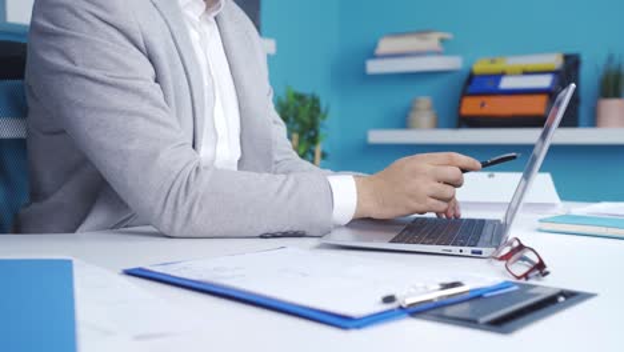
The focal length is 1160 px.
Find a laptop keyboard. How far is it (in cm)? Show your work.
Pixel: (442, 232)
Edge pixels: (391, 240), (482, 231)
Apparent span = √((482 - 391)² + (240 - 231)²) = 91 px
True span ≈ 11.9 cm
Distance from the camera = focal length · true span / apparent span = 1160 · 11.9 / 91 = 151.7 cm
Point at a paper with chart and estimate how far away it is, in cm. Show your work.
Pixel: (316, 278)
Edge pixels: (148, 270), (500, 280)
Apparent span = √((500 - 148)² + (280 - 270)²) = 352 px
True span ≈ 35.5 cm
Distance from the camera = focal length · true span / apparent span = 1160 · 35.5 / 352 = 117.0 cm
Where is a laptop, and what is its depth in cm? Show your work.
Pixel: (452, 228)
Edge pixels: (322, 242), (575, 90)
Apparent span = √((575 - 322)² + (242 - 90)²) = 295 px
True span ≈ 37.4 cm
Distance from the camera = focal length · true span / apparent span = 1160 · 37.4 / 295 = 147.1 cm
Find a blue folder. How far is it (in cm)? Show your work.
Pixel: (308, 311)
Edge pixels: (124, 271), (511, 287)
Apparent span = √((511 - 124)² + (287 - 271)²) = 387 px
True span ≈ 35.2 cm
Distance from the camera = focal length · true span / apparent span = 1160 · 35.2 / 387 = 105.5 cm
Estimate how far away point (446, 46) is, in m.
3.914
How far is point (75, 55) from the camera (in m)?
1.565
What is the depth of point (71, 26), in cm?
157.4
